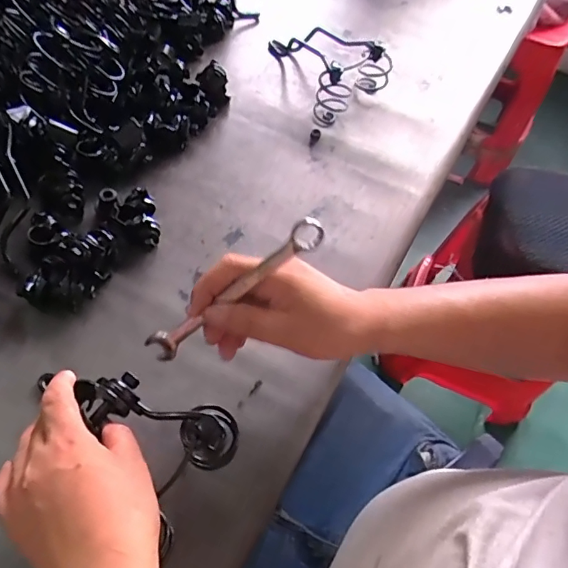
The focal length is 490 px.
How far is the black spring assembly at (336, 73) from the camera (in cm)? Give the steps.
Endpoints: (274, 40), (326, 128)
Physical size ≈ 14.2 cm
Size in pixels = √((326 − 274)² + (128 − 40)²) = 102 px
Distance from the camera = focal length × physical size ÷ size in pixels = 490 × 14.2 ÷ 102 = 68.2 cm
